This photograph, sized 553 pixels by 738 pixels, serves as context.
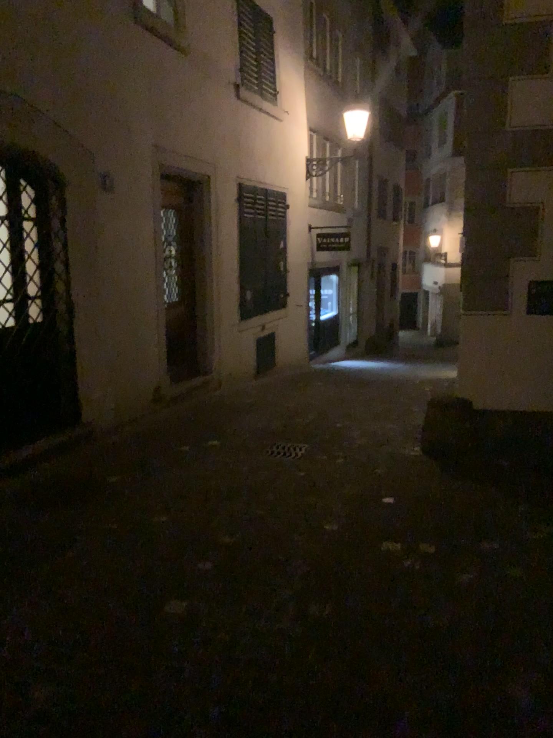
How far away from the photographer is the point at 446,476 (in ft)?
15.0

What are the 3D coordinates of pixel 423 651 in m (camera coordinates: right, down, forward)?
(0.60, 1.17, 2.49)

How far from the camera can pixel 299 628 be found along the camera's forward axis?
8.81ft

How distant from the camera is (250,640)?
261 centimetres

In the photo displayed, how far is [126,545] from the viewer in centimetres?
354

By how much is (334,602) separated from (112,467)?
2587 millimetres

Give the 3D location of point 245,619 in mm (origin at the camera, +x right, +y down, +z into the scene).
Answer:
(-137, 1161, 2775)

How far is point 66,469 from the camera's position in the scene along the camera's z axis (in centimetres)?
482

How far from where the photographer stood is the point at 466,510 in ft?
12.9

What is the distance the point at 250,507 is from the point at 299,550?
0.74 metres

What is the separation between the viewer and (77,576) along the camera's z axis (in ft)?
10.4

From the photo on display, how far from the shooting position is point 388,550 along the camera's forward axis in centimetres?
341

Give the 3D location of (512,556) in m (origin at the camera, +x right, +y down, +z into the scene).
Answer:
(1.26, 1.04, 3.28)

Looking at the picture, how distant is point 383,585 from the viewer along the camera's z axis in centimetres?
303

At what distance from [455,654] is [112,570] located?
1.76m
